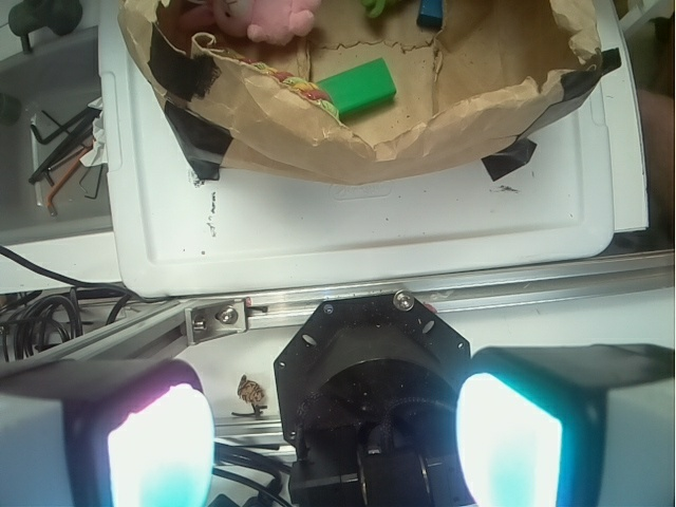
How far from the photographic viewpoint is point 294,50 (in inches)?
10.57

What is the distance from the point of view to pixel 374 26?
0.881 feet

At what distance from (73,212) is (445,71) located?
0.390 m

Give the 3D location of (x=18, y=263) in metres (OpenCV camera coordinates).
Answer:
(-0.280, 0.005, 0.301)

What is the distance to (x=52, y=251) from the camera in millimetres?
300

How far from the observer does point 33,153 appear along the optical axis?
36.9 centimetres

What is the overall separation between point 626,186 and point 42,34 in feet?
1.829

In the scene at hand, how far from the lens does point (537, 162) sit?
0.922 ft

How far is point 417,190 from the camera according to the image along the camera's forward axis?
0.929 feet

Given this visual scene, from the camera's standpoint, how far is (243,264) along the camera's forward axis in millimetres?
286

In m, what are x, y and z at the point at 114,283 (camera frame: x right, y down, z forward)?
(-0.180, 0.022, 0.298)

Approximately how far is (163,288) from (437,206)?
9.32 inches

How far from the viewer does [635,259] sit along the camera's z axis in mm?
274

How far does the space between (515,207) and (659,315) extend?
0.168 metres

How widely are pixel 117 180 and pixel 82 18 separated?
0.172 meters

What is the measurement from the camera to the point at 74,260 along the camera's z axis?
0.300 m

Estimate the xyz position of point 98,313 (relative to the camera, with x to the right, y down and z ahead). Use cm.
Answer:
(-19.7, 4.9, 29.9)

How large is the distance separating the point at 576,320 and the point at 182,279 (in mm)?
332
